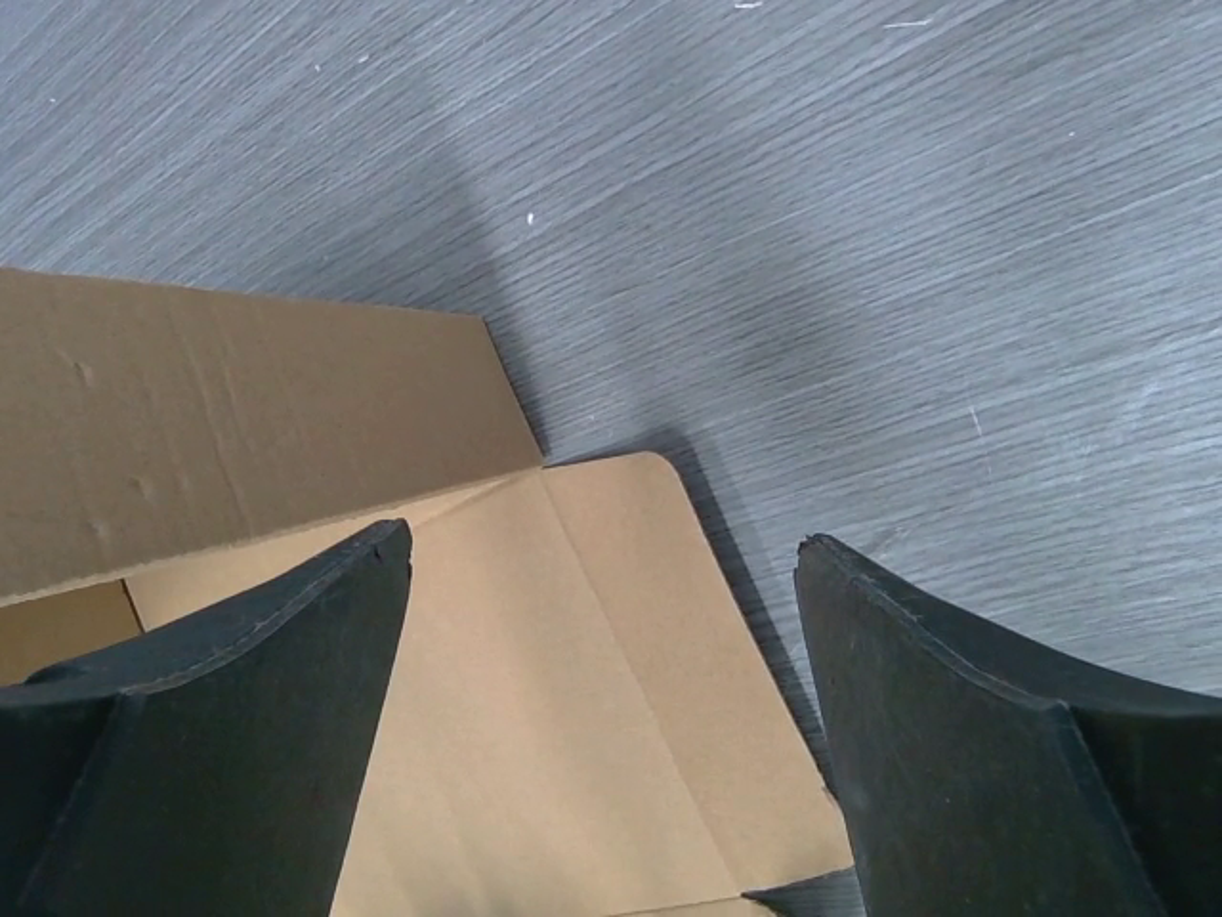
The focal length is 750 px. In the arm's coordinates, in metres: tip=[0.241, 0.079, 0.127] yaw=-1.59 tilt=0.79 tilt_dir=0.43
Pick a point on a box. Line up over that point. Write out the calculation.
Box: pixel (592, 753)
Spot straight below the gripper: (740, 457)
Error right in the picture ≈ -0.055 m
Error up in the picture ≈ -0.123 m
Picture right, in the arm's axes = (cos(yaw), sin(yaw)) = (cos(-1.59), sin(-1.59)) = (-0.019, -1.000)
Picture up, in the arm's axes = (-sin(yaw), cos(yaw)) = (1.000, -0.019)
Move = error right × picture right + error up × picture up = -0.055 × (-0.019, -1.000) + (-0.123) × (1.000, -0.019) = (-0.122, 0.057) m
Goal = tip + move = (0.241, 0.079) + (-0.122, 0.057) = (0.119, 0.136) m
Length of the move = √((-0.122)² + 0.057²) = 0.135 m
Lined up before the move (within 0.02 m)? 0.135 ≥ 0.02, so no
